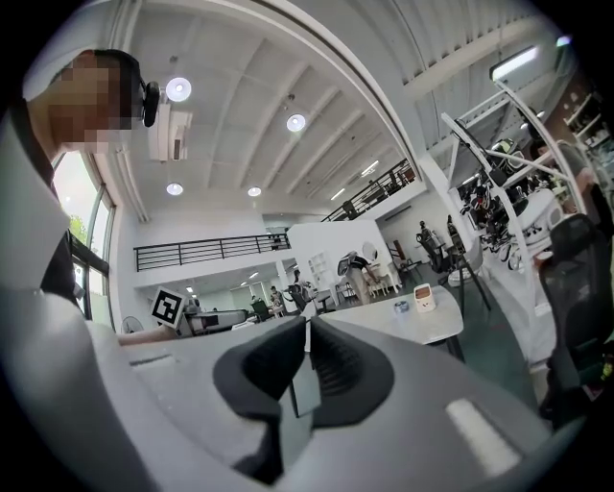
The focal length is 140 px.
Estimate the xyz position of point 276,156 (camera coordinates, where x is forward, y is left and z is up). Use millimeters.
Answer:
(5813, 1358, 3982)

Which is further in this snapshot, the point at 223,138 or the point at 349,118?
the point at 349,118

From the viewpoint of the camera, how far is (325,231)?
17.163ft

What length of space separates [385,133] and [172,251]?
9.463 m

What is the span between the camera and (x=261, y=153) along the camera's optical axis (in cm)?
536.4

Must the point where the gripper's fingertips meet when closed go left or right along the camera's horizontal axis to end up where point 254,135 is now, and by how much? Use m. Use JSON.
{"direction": "left", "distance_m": 1.948}

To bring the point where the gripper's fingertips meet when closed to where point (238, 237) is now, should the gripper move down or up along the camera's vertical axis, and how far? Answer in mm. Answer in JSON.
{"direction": "up", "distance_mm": 360}

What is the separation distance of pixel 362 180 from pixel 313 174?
3318mm

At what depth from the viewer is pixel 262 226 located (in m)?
6.664

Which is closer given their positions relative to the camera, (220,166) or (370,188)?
(220,166)

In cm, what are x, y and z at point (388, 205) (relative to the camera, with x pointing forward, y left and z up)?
(490.9, -302.5, 150.0)

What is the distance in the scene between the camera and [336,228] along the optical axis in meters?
4.915

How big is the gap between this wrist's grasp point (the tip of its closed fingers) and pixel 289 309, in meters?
5.772

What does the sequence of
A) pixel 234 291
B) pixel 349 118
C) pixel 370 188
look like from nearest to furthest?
pixel 349 118
pixel 370 188
pixel 234 291

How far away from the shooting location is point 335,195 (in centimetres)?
956.6

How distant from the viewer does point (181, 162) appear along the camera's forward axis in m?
3.910

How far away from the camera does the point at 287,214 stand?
8.128 m

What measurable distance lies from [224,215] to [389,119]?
6.392 meters

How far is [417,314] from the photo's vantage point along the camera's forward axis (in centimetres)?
61.9

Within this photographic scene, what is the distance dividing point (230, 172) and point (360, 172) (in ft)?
23.200

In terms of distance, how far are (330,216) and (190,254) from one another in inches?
255.10

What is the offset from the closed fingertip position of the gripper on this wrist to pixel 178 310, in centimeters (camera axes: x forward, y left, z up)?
(9.0, 22.4, -6.5)

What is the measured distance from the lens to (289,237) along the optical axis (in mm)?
6859

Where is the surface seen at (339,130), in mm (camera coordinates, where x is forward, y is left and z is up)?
(5203, -1376, 4951)

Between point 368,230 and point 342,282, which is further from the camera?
point 342,282

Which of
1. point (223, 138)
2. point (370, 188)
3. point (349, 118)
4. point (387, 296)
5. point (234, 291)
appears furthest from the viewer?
point (234, 291)

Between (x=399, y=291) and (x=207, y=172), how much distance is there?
25.382 ft
